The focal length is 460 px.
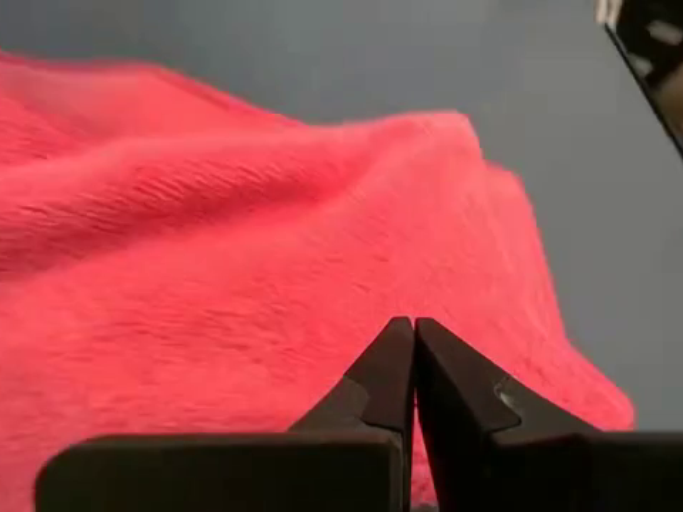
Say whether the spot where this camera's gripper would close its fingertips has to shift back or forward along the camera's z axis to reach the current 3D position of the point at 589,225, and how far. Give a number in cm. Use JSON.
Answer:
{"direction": "forward", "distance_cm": 9.3}

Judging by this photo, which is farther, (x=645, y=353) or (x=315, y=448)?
(x=645, y=353)

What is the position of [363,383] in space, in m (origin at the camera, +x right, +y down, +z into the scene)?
(0.004, 0.020, 0.072)

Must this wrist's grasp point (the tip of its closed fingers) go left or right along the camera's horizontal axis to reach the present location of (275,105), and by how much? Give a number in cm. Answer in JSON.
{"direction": "left", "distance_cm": 4.1}

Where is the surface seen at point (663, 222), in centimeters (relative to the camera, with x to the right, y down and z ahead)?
(16.5, -1.7, 22.4)

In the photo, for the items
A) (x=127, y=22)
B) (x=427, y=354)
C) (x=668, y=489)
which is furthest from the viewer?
(x=127, y=22)

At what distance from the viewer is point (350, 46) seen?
205mm

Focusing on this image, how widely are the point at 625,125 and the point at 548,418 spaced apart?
0.262 metres

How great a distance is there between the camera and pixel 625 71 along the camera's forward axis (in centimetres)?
29.6

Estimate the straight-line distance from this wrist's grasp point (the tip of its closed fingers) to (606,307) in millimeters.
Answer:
115

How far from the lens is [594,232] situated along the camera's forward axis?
0.200m

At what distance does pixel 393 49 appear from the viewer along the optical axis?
215 millimetres

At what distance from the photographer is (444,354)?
0.270 ft

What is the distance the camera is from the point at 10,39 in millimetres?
151

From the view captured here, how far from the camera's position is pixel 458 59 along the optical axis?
23.1cm

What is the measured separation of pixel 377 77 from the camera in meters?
0.200

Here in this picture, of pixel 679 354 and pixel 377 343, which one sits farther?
pixel 679 354

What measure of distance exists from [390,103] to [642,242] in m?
0.136

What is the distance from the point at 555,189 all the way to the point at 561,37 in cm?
14.0

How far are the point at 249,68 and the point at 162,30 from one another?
33 mm

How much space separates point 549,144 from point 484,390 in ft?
0.623

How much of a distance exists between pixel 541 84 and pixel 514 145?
0.063 metres

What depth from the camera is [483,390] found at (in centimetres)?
6.8

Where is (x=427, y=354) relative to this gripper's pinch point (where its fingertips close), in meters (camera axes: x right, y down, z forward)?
(-0.001, -0.001, -0.023)

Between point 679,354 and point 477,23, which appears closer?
point 679,354

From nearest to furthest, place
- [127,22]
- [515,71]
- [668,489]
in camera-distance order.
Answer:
[668,489] < [127,22] < [515,71]

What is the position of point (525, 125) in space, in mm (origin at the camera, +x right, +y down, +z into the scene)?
(91, -64, 222)
